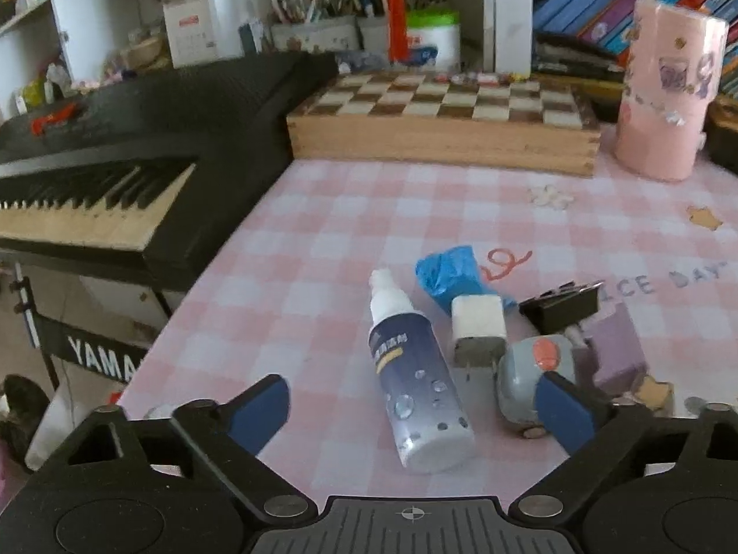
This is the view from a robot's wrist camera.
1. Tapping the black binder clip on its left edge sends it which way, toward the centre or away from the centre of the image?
away from the centre
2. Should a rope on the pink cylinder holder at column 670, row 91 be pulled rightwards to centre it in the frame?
no
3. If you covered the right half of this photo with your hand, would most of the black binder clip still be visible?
no
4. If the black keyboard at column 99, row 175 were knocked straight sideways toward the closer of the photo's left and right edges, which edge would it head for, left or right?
left
